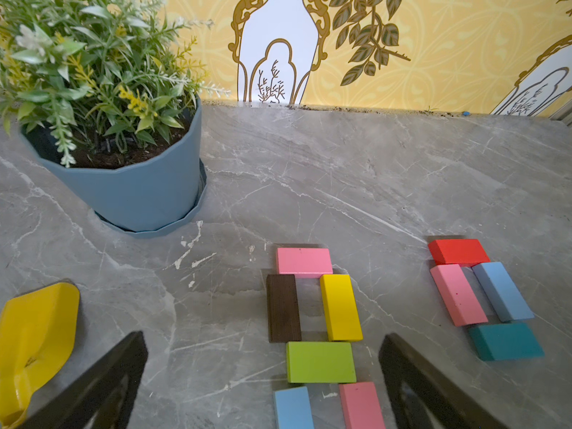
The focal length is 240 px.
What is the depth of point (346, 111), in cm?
45.1
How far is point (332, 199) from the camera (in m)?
0.34
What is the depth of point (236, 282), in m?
0.26
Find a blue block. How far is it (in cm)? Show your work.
Pixel: (292, 410)
Opposite edges: (275, 414), (310, 408)
Span in pixels = √((310 - 275)² + (414 - 408)²) = 36 px
Real span ≈ 2.9 cm
Depth = focal length × real span / span in pixels = 240 × 2.9 / 36 = 19.3 cm
